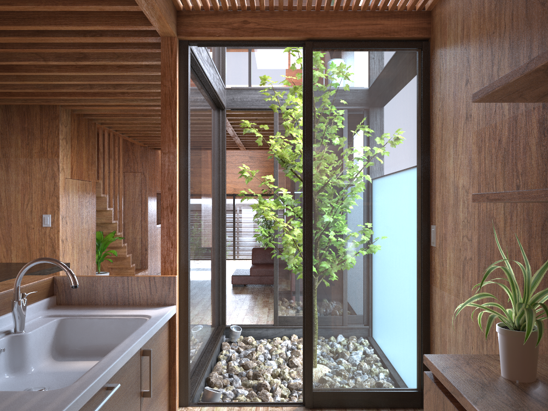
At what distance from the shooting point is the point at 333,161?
9.87 ft

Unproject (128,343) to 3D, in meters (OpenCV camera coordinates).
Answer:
(-0.48, 0.45, 1.60)

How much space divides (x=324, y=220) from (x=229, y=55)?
2.79 metres

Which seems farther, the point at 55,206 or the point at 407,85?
the point at 55,206

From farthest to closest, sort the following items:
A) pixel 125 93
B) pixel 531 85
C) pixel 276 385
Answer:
pixel 125 93 → pixel 276 385 → pixel 531 85

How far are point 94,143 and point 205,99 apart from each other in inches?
96.4

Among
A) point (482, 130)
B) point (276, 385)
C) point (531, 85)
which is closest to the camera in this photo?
point (531, 85)

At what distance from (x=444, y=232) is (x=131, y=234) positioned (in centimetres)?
668

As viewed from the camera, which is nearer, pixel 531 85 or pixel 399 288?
pixel 531 85

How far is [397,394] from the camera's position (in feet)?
9.81

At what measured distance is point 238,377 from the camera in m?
3.93

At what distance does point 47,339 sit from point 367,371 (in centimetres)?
190

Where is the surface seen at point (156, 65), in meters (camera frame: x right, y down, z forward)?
(-0.91, -1.08, 3.79)

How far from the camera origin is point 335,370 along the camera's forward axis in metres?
3.00

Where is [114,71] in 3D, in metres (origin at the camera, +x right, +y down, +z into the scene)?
(-1.24, -1.04, 3.79)

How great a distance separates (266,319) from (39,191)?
276 centimetres

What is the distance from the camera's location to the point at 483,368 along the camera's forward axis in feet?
4.71

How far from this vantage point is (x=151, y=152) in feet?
28.5

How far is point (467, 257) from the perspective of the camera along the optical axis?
238 cm

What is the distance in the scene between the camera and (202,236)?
13.3ft

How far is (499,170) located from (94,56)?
2839 mm

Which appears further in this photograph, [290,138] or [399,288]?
[290,138]

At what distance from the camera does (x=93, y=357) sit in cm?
195
